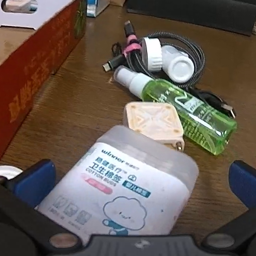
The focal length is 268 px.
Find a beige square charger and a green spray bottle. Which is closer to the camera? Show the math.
Beige square charger: pixel (153, 122), depth ≈ 19.4 cm
Green spray bottle: pixel (178, 106), depth ≈ 22.1 cm
Depths: 19.4 < 22.1
Closer: beige square charger
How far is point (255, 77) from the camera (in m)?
0.352
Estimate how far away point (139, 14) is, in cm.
50.7
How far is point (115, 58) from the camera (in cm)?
30.8
